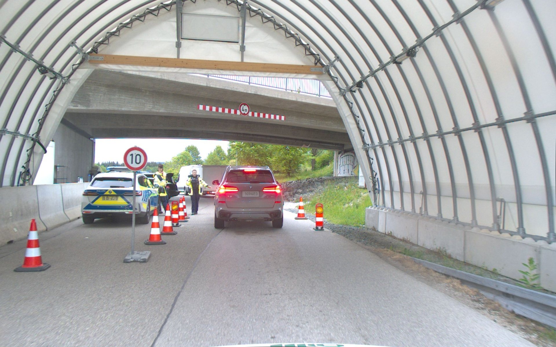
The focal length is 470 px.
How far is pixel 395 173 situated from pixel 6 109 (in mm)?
9977

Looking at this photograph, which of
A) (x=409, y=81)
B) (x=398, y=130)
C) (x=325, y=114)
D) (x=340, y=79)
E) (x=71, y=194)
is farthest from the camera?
(x=325, y=114)

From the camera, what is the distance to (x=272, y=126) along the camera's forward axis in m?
35.0

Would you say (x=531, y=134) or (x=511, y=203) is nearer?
(x=531, y=134)

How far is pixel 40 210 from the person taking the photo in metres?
12.3

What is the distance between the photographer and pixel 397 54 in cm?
1034

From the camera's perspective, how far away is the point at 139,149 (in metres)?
8.27

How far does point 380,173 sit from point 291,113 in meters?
16.1

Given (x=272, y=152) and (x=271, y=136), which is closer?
(x=271, y=136)

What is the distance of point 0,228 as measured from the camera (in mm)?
9836

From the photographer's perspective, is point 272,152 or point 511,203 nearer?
point 511,203

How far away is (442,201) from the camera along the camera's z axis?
10571 millimetres

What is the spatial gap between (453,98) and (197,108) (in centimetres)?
1856

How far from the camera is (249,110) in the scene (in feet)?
91.5

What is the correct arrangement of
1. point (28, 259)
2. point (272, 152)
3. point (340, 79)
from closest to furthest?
1. point (28, 259)
2. point (340, 79)
3. point (272, 152)

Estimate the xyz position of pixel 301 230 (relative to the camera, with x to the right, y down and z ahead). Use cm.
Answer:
(52, 161, 1315)

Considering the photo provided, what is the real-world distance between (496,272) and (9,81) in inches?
420

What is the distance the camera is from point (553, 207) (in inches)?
276

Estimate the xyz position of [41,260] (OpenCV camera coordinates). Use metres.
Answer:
(-3.76, 1.34, 7.28)

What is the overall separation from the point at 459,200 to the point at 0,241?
9.57 m

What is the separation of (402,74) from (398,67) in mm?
166

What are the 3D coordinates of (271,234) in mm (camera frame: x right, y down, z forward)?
(-273, 1553, 11981)

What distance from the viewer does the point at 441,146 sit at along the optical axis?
10149 millimetres
